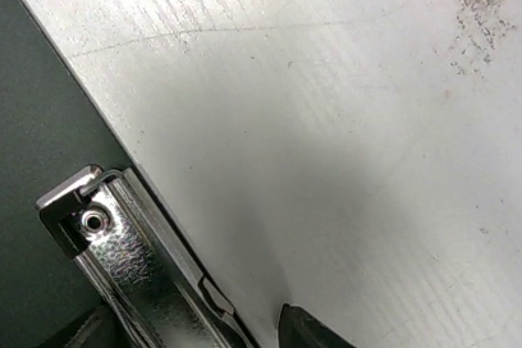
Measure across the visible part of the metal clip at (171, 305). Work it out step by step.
Actual size ≈ 2.9 cm
Edges: (129, 336), (208, 279)
Apparent size = √((208 - 129)² + (336 - 279)²) = 97 px
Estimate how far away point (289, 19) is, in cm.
12.6
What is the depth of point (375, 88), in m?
0.130
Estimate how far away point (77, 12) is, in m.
0.127
